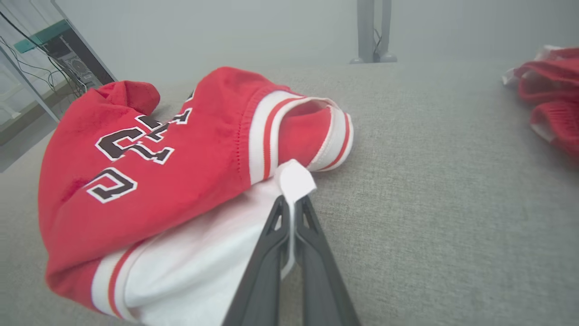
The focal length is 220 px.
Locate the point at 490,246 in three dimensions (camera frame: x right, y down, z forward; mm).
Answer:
(107, 45, 115)

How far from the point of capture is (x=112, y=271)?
4.13 inches

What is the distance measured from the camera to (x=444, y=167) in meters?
0.153

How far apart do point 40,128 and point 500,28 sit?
2.190 metres

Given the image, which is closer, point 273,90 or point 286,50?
point 273,90

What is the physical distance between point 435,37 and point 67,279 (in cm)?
67.6

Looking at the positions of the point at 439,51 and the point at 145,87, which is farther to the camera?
the point at 439,51

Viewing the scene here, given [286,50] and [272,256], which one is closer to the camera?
[272,256]

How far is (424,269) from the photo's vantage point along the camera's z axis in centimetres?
11.5

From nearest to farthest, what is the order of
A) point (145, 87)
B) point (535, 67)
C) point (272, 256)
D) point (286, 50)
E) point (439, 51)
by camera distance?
point (272, 256) → point (535, 67) → point (145, 87) → point (439, 51) → point (286, 50)

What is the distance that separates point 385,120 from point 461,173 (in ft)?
0.248

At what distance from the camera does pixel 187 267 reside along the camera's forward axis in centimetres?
10.3

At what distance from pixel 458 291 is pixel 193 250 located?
0.430 feet

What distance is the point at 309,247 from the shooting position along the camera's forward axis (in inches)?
2.75

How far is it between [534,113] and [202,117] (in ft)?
0.747

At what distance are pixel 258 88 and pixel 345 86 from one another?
0.519 ft

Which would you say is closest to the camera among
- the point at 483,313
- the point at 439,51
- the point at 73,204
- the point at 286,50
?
the point at 483,313

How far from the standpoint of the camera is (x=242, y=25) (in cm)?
59.0

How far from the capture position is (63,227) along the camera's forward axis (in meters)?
0.114

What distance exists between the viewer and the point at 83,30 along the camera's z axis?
72.9cm

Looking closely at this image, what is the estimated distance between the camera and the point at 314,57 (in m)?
0.602

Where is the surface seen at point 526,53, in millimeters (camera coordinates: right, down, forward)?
(509, -232, 451)

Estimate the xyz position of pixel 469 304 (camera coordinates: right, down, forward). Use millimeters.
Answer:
(85, 67, 101)
